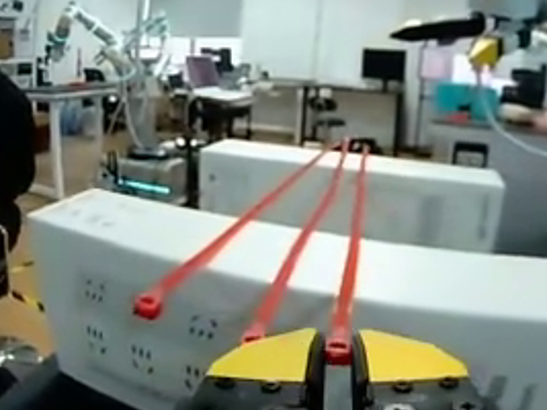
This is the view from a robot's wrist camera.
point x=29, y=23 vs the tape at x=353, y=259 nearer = tape at x=353, y=259
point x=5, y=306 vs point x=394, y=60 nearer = point x=5, y=306
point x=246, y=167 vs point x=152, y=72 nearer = point x=246, y=167
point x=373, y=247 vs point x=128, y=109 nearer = point x=373, y=247
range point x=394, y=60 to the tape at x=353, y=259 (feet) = 15.5
